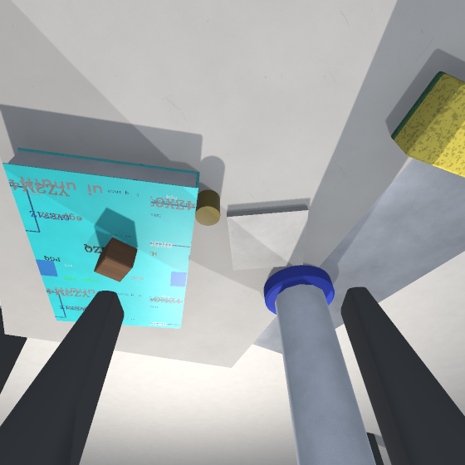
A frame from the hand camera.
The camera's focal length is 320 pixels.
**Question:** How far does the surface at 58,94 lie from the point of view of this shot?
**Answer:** Estimated at 248 millimeters.

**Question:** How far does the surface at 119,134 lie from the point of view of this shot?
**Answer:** Estimated at 272 millimeters.

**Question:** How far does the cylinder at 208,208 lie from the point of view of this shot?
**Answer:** Estimated at 294 millimeters.

